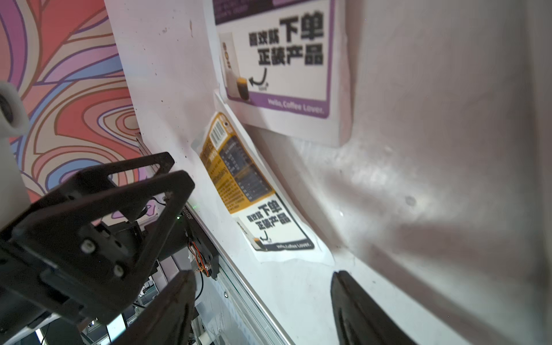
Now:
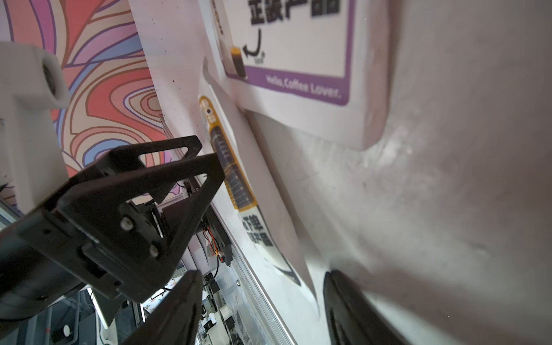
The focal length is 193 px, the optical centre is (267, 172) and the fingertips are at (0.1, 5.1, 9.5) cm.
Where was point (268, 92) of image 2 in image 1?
[270, 110]
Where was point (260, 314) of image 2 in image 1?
[251, 322]
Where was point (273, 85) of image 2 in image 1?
[274, 106]
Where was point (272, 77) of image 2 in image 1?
[273, 100]
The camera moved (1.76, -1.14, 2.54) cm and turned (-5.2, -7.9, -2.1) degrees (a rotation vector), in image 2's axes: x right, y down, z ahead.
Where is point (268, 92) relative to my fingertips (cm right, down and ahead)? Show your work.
Match in image 1: (270, 110)
Lens distortion: small
Without the rotation = (270, 110) rotated by (5.2, 7.9, 2.1) degrees = (300, 90)
Shift in x = 300 - 268 = 32 px
Pixels from centre = 300 - 267 = 33 px
Depth = (focal length × move right - pixels from centre × move ahead) / shift = (193 × 1.76 - 33 × 2.54) / 32 = (339.68 - 83.82) / 32 = 255.86 / 32 = 8.0 cm
Right of the camera ≈ 0.1 cm
Down from the camera ≈ -3.1 cm
Offset = (right, down, depth) - fingertips = (0.1, -3.1, 8.0) - (0.1, 5.1, 9.5) = (0.0, -8.2, -1.5) cm
If I closed now, would that point be between the fingertips? no
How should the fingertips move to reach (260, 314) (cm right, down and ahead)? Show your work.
Match in image 1: (251, 322)
Lens distortion: small
Without the rotation = (251, 322) rotated by (5.2, 7.9, 2.1) degrees = (273, 295)
Shift in y = 295 - 314 = -19 px
Pixels from centre = 295 - 172 = 123 px
Depth = (focal length × move down - pixels from centre × move ahead) / shift = (193 × (-1.14) - 123 × 2.54) / (-19) = (-220.02 - 312.42) / (-19) = -532.44 / (-19) = 28.0 cm
Right of the camera ≈ -1.0 cm
Down from the camera ≈ 19.2 cm
Offset = (right, down, depth) - fingertips = (-1.0, 19.2, 28.0) - (0.1, 5.1, 9.5) = (-1.1, 14.1, 18.5) cm
If I closed now, would that point be between the fingertips? no
